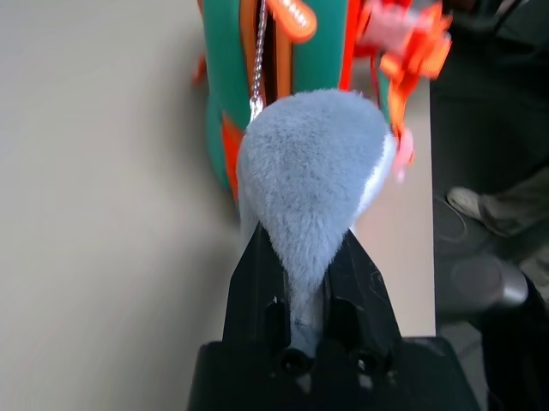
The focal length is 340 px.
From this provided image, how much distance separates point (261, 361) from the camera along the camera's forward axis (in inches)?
2.49

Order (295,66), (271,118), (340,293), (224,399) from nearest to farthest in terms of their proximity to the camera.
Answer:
(224,399)
(340,293)
(271,118)
(295,66)

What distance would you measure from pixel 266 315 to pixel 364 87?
405mm

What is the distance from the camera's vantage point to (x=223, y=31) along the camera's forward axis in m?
0.18

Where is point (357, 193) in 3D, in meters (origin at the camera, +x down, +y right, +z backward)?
(-0.005, 0.025, -0.104)

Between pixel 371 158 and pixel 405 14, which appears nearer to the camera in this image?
pixel 371 158

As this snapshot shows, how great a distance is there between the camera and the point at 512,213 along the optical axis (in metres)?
1.23

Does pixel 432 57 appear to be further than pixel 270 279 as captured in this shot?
Yes

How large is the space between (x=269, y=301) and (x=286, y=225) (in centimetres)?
2.6

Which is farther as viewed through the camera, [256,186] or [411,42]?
[411,42]

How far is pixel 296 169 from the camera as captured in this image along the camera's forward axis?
4.19 inches

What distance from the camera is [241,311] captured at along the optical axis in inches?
3.26

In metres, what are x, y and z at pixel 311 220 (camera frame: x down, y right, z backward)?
(0.004, 0.010, -0.101)

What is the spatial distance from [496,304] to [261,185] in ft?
1.43

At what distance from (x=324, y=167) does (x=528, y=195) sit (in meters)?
1.37

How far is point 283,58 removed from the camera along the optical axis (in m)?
0.17

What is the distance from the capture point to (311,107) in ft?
0.38

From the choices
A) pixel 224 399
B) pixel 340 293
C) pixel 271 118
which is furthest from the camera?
pixel 271 118

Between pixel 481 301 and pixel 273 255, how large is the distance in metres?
0.43

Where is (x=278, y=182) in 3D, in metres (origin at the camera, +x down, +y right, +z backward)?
(-0.008, 0.000, -0.107)

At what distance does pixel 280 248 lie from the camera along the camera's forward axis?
3.94 inches

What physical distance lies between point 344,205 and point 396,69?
0.605 ft

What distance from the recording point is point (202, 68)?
38.2 cm
